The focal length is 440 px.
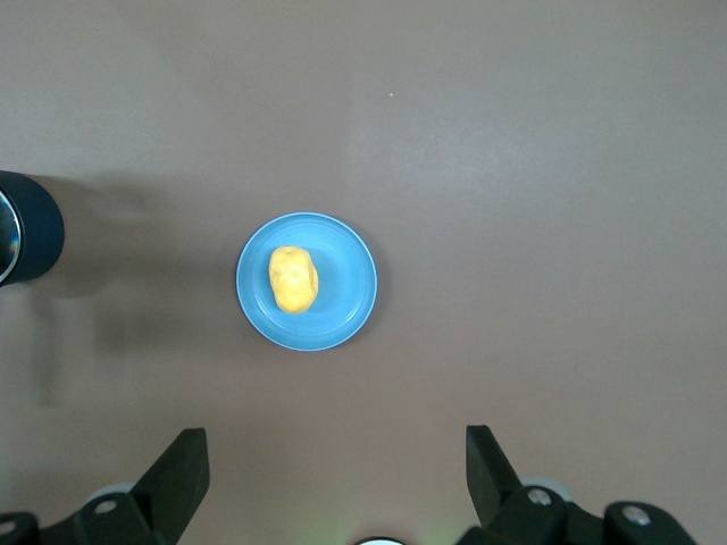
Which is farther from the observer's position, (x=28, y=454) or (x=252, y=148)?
(x=28, y=454)

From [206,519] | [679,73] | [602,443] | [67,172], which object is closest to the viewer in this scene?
[679,73]

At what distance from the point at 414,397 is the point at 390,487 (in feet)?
0.512

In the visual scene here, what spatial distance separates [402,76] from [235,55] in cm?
23.0

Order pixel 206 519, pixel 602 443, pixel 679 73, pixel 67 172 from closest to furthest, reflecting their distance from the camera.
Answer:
pixel 679 73 < pixel 67 172 < pixel 602 443 < pixel 206 519

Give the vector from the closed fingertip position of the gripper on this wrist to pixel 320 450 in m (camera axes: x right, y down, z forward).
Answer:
(-0.060, 0.216, 0.522)

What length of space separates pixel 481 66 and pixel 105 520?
63.1cm

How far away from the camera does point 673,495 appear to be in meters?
0.681

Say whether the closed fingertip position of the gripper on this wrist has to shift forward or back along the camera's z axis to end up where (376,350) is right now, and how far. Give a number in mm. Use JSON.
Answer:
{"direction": "forward", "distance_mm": 494}

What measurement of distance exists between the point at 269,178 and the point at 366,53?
214 mm

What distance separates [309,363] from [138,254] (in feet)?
0.988

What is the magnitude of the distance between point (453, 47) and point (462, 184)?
0.182m

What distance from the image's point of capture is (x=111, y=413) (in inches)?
27.11

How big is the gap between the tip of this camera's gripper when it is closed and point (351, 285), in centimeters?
47.1

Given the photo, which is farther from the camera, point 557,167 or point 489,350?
point 489,350

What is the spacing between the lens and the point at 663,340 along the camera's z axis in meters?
0.640

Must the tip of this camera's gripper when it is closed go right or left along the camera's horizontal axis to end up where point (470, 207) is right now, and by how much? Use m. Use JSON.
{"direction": "right", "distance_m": 0.158}

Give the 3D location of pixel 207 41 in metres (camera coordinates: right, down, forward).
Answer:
(-0.217, -0.317, 0.593)

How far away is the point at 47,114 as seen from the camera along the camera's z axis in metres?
0.616

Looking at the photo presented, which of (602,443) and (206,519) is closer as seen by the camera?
(602,443)

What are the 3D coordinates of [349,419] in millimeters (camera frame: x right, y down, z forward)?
(-26, 224, 677)

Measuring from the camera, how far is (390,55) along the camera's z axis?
58.9 cm

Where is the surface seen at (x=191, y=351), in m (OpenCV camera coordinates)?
(-0.267, 0.118, 0.668)

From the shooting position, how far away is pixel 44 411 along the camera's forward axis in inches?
27.25

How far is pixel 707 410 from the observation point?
0.656 meters

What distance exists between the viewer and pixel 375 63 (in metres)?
0.591

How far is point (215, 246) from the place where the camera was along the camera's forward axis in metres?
0.641
